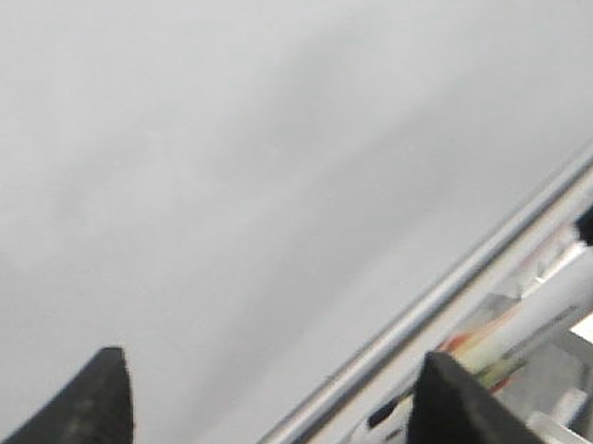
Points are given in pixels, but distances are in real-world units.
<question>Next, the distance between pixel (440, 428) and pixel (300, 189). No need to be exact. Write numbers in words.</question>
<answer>Twenty-three centimetres.</answer>
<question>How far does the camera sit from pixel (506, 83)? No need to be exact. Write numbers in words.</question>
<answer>Forty-four centimetres.</answer>
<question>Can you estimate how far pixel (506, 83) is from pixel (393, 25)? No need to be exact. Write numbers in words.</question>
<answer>Thirteen centimetres.</answer>
